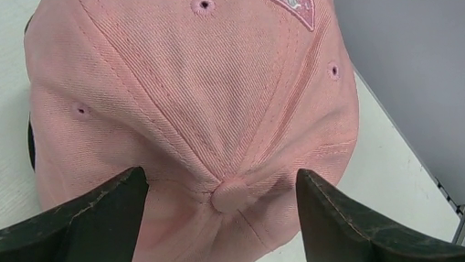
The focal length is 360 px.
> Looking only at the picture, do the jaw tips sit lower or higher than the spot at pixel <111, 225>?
Higher.
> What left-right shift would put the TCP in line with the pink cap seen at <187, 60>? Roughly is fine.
Left 0.01m.
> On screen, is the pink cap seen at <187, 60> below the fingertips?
Nope.
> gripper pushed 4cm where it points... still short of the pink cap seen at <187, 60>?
Nope.
